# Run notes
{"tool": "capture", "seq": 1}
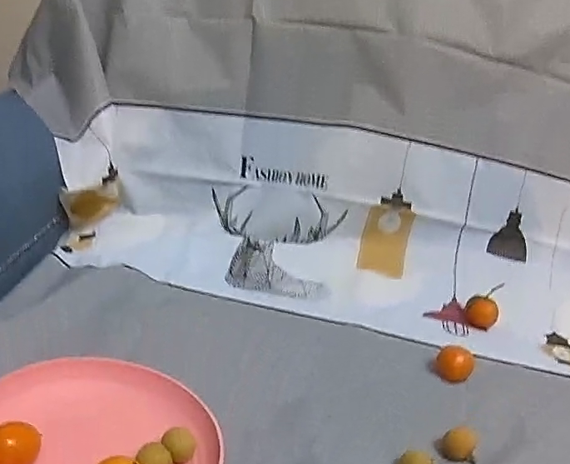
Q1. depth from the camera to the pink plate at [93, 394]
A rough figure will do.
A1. Approximately 48 cm

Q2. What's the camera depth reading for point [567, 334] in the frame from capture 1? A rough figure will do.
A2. Approximately 72 cm

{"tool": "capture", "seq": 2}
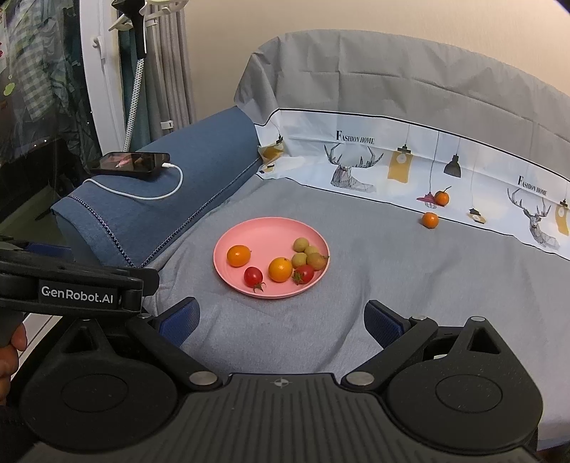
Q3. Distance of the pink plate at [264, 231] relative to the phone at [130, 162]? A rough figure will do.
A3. Approximately 29 cm

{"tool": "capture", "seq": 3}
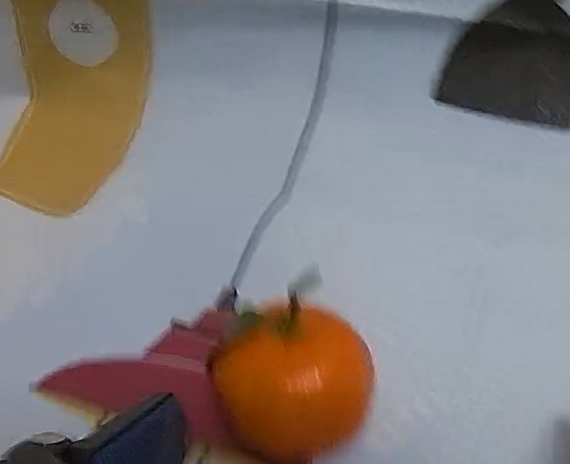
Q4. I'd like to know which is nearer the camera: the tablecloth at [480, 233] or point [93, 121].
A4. The tablecloth at [480, 233]

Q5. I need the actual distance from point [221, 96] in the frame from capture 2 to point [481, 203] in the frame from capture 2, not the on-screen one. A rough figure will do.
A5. Approximately 106 cm

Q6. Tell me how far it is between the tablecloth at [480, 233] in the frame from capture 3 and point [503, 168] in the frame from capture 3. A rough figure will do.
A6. Approximately 3 cm

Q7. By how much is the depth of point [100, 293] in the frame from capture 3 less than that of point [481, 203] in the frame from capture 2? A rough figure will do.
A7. 43 cm

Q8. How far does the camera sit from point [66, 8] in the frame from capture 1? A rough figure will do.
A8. Approximately 77 cm

